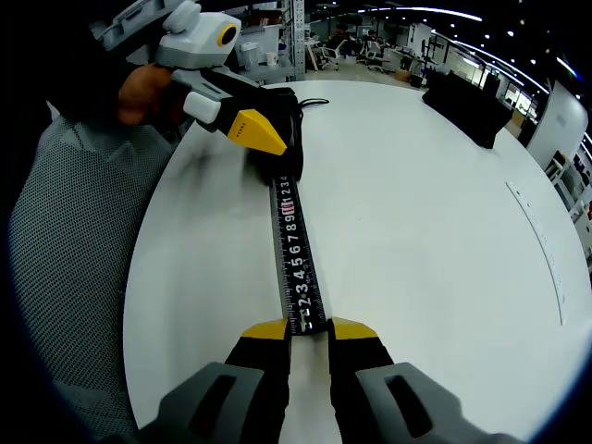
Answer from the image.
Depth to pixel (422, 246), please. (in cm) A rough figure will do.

15

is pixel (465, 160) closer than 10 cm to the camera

No.

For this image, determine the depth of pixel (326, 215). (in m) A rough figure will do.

0.18

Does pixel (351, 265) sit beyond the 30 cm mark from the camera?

No.

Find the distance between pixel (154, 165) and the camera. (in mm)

228

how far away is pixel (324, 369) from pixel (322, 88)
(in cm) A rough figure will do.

52

